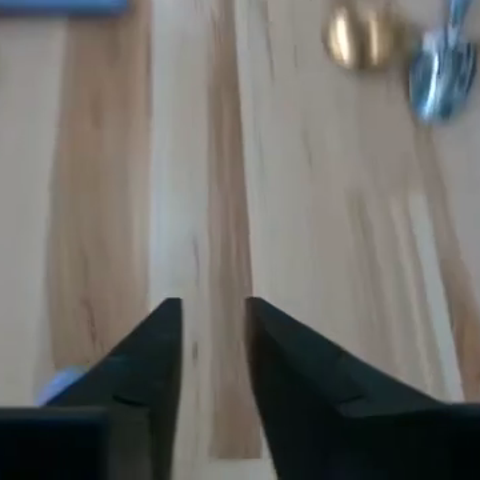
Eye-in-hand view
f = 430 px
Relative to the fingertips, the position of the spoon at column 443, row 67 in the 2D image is higher.
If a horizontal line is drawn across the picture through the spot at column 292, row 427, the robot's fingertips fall above it.
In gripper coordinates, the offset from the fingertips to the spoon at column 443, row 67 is 125 millimetres to the right, 66 millimetres up and 140 millimetres forward.
